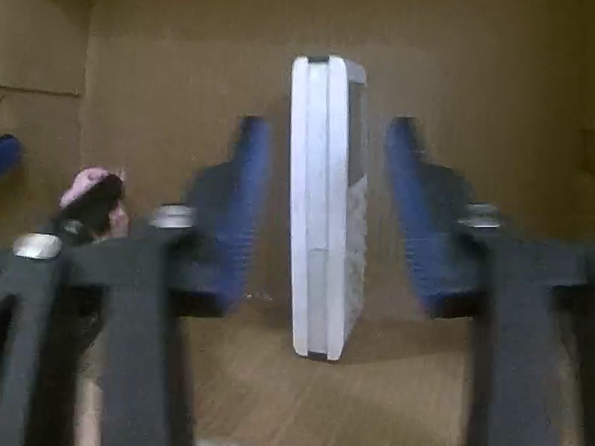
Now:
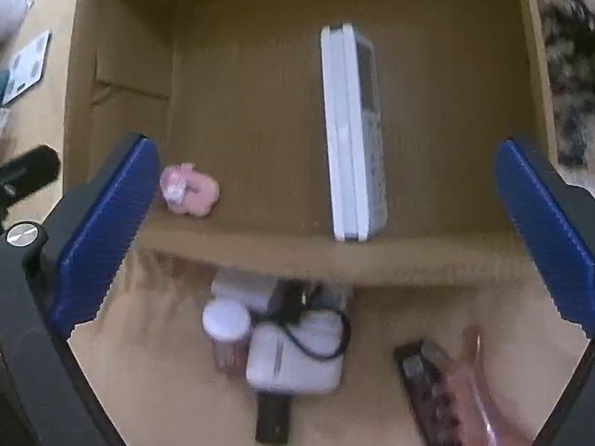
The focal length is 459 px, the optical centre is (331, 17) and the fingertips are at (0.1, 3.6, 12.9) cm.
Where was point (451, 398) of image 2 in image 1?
out of view
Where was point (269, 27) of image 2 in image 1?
[221, 16]
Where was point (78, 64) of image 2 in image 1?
out of view
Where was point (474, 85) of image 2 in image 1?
[508, 151]
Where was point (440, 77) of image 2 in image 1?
[462, 132]
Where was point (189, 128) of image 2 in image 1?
[108, 141]
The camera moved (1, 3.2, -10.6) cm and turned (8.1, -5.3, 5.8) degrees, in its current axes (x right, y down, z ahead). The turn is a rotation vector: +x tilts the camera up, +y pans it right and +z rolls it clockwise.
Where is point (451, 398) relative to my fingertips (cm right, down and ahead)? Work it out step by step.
In image 1: out of view, so can't triangulate
Depth: about 17.3 cm
Right of the camera: about 6.3 cm
Down from the camera: about 20.2 cm
From the fingertips = (right, down, depth) - fingertips = (6.3, 20.2, 17.3) - (0.1, 3.6, 12.9) = (6.2, 16.6, 4.4) cm
If I closed now, would that point be between the fingertips? no
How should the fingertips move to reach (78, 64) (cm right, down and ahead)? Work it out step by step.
In image 1: out of view, so can't triangulate
Depth: about 28.0 cm
Right of the camera: about -17.4 cm
Down from the camera: about 3.3 cm
From the fingertips = (right, down, depth) - fingertips = (-17.4, 3.3, 28.0) - (0.1, 3.6, 12.9) = (-17.5, -0.3, 15.1) cm
If I closed now, would that point be between the fingertips? no
